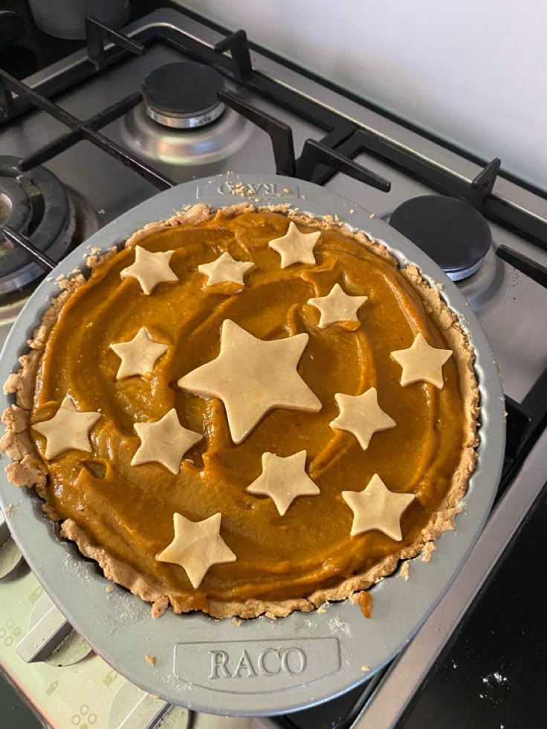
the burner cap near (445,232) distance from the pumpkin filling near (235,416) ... 204 mm
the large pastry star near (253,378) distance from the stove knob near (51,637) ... 184 mm
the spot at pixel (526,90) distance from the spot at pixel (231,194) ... 219 mm
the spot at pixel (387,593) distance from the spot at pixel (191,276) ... 239 mm
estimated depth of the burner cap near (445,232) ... 691 mm
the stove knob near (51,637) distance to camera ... 563 mm
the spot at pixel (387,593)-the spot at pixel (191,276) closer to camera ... the spot at pixel (387,593)
